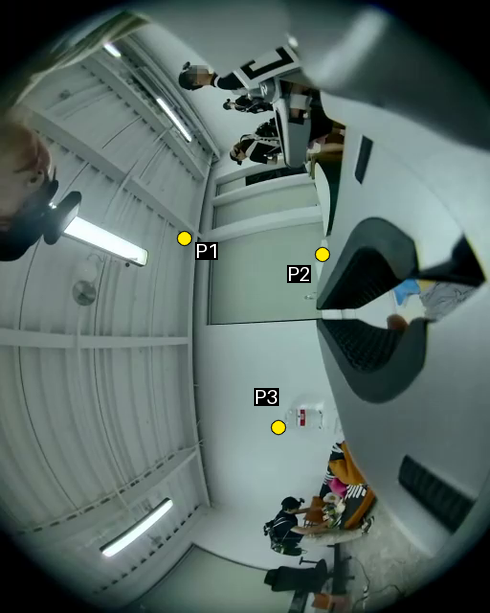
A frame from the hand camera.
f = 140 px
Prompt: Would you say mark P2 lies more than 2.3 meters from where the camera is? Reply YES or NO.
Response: NO

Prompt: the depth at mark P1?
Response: roughly 2.25 meters

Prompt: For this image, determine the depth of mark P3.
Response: roughly 1.49 meters

